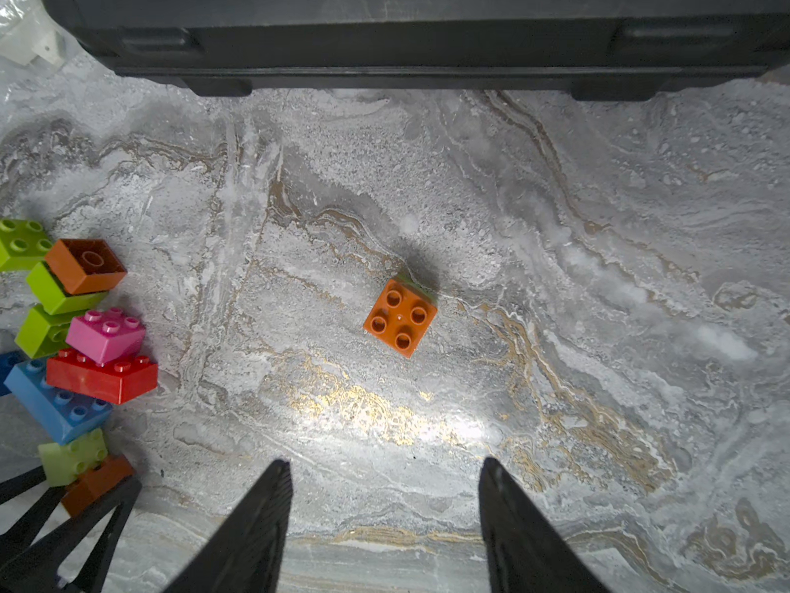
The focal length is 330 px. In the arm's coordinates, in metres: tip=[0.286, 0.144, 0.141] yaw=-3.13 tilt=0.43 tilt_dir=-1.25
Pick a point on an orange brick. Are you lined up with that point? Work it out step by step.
Orange brick: pixel (402, 314)
Going straight down, the gripper lands at: (415, 358)
Gap right in the image ~ -0.006 m
Gap up in the image ~ 0.033 m
Image right, in the arm's axes = (cos(yaw), sin(yaw)) = (cos(-3.13), sin(-3.13)) = (-1.000, -0.012)
Image up, in the arm's axes = (-sin(yaw), cos(yaw)) = (0.012, -1.000)
Move = gap right * image right + gap up * image up = -0.006 * (-1.000, -0.012) + 0.033 * (0.012, -1.000) = (0.006, -0.033) m
Goal = tip + move = (0.286, 0.144) + (0.006, -0.033) = (0.292, 0.111) m
Distance to move = sqrt(0.006**2 + (-0.033)**2) = 0.034 m
Lined up (within 0.02 m)? 0.034 >= 0.02, so no
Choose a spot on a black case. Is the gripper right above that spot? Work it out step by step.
Black case: pixel (613, 50)
Going straight down, the gripper lands at: (415, 358)
Gap right in the image ~ 0.087 m
Gap up in the image ~ 0.144 m
Image right, in the arm's axes = (cos(yaw), sin(yaw)) = (cos(-3.13), sin(-3.13)) = (-1.000, -0.012)
Image up, in the arm's axes = (-sin(yaw), cos(yaw)) = (0.012, -1.000)
Move = gap right * image right + gap up * image up = 0.087 * (-1.000, -0.012) + 0.144 * (0.012, -1.000) = (-0.085, -0.145) m
Goal = tip + move = (0.286, 0.144) + (-0.085, -0.145) = (0.201, -0.001) m
Distance to move = sqrt((-0.085)**2 + (-0.145)**2) = 0.168 m
Lined up (within 0.02 m)? 0.168 >= 0.02, so no
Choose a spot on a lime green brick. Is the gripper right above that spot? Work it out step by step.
Lime green brick: pixel (14, 243)
Going straight down, the gripper lands at: (415, 358)
Gap right in the image ~ -0.286 m
Gap up in the image ~ 0.071 m
Image right, in the arm's axes = (cos(yaw), sin(yaw)) = (cos(-3.13), sin(-3.13)) = (-1.000, -0.012)
Image up, in the arm's axes = (-sin(yaw), cos(yaw)) = (0.012, -1.000)
Move = gap right * image right + gap up * image up = -0.286 * (-1.000, -0.012) + 0.071 * (0.012, -1.000) = (0.287, -0.068) m
Goal = tip + move = (0.286, 0.144) + (0.287, -0.068) = (0.573, 0.076) m
Distance to move = sqrt(0.287**2 + (-0.068)**2) = 0.295 m
Lined up (within 0.02 m)? 0.295 >= 0.02, so no
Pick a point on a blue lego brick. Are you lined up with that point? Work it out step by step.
Blue lego brick: pixel (66, 412)
Going straight down, the gripper lands at: (415, 358)
Gap right in the image ~ -0.251 m
Gap up in the image ~ -0.043 m
Image right, in the arm's axes = (cos(yaw), sin(yaw)) = (cos(-3.13), sin(-3.13)) = (-1.000, -0.012)
Image up, in the arm's axes = (-sin(yaw), cos(yaw)) = (0.012, -1.000)
Move = gap right * image right + gap up * image up = -0.251 * (-1.000, -0.012) + (-0.043) * (0.012, -1.000) = (0.250, 0.046) m
Goal = tip + move = (0.286, 0.144) + (0.250, 0.046) = (0.536, 0.190) m
Distance to move = sqrt(0.250**2 + 0.046**2) = 0.254 m
Lined up (within 0.02 m)? 0.254 >= 0.02, so no
